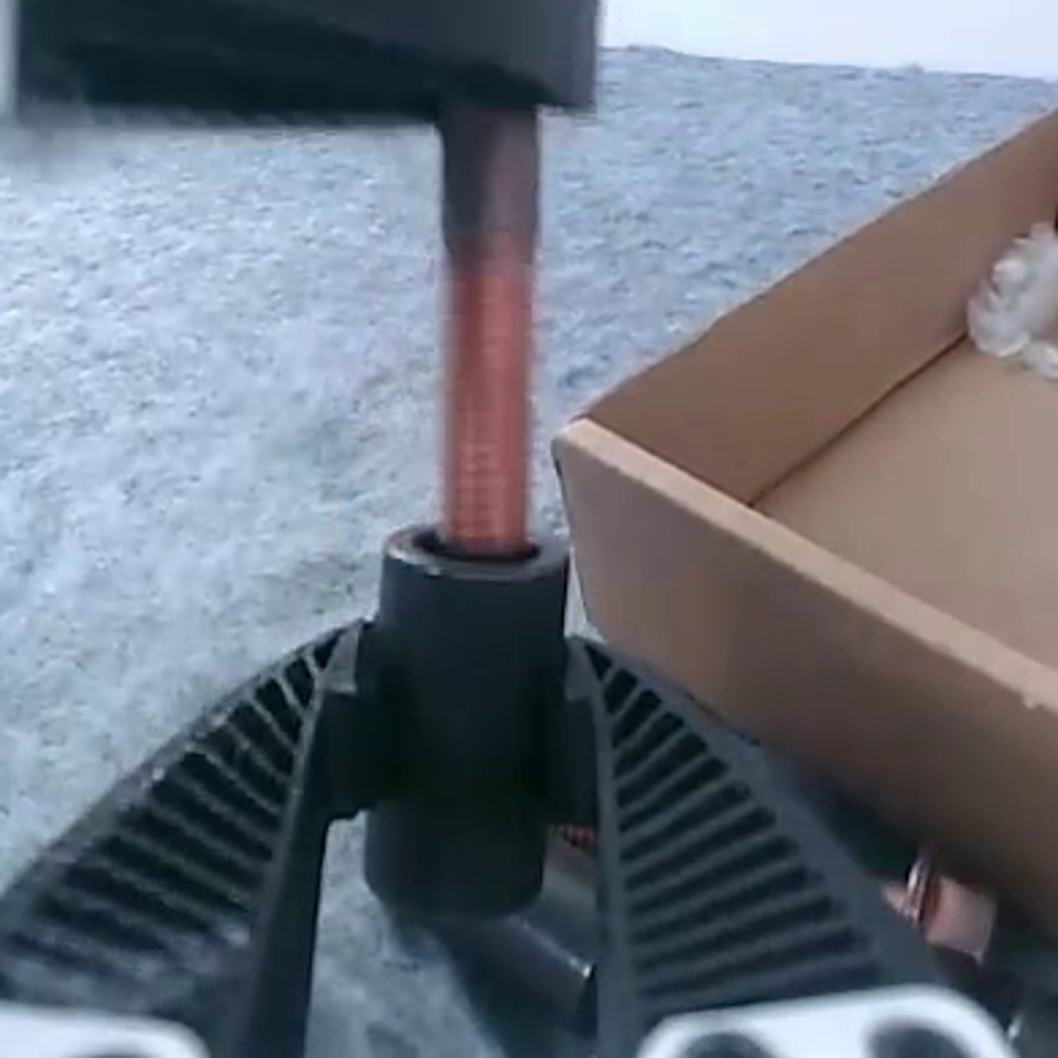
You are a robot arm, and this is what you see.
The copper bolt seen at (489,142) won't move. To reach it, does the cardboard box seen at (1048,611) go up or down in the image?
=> up
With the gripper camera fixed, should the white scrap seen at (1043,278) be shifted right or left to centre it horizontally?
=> left
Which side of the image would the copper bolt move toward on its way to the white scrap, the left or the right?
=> right
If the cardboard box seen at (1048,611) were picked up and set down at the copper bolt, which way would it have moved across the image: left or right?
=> left
